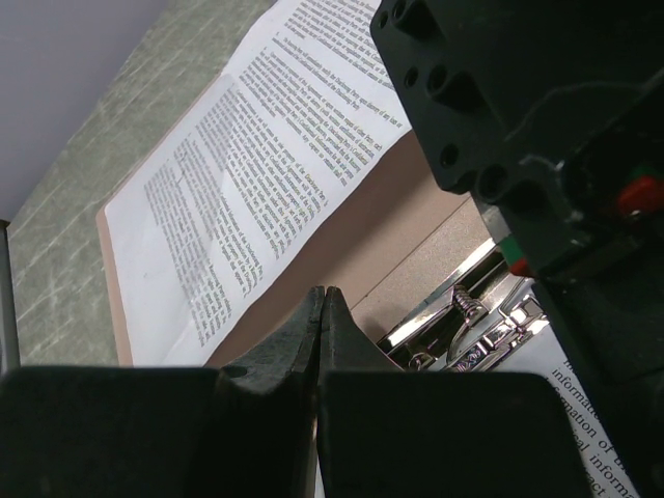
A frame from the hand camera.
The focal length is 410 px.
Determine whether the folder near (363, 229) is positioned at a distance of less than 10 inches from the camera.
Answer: Yep
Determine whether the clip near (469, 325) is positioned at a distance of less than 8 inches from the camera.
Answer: Yep
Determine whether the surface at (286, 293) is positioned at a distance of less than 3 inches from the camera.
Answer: Nope
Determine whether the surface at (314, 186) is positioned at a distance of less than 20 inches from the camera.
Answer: Yep
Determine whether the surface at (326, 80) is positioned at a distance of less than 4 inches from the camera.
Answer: Nope
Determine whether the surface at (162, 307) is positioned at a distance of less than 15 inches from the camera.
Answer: Yep
